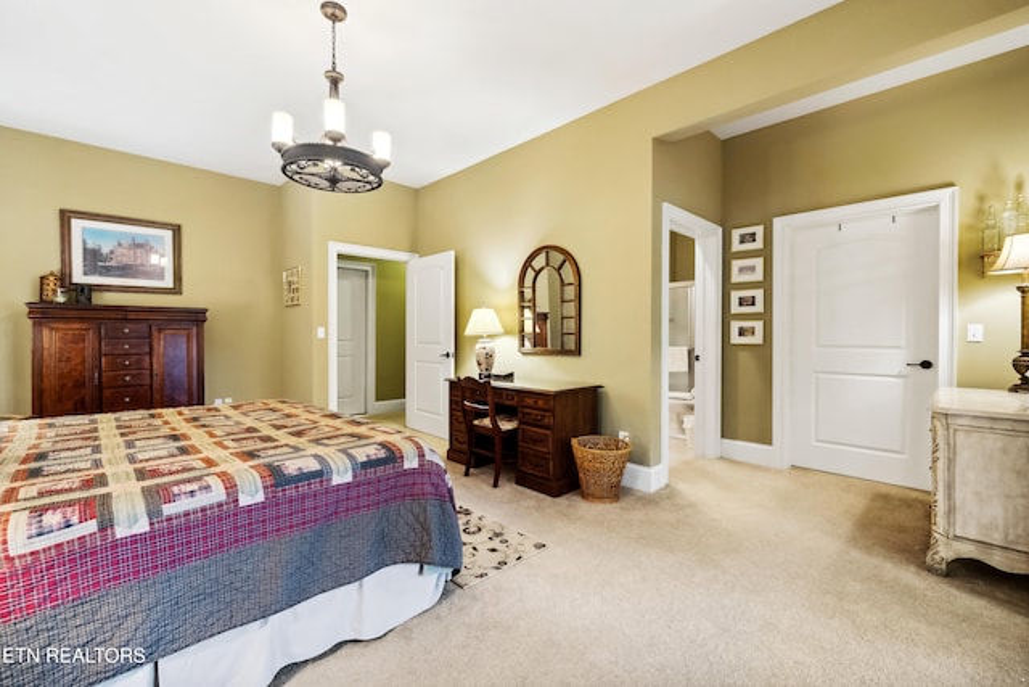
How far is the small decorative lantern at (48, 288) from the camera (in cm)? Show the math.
Endpoints: (50, 271), (50, 302)
Actual size ≈ 26.7 cm
Size in the image = 302 - 271 = 31 px
Focal length ≈ 460 px
Depth = focal length * actual size / size in the image = 460 * 26.7 / 31 = 396.2 cm
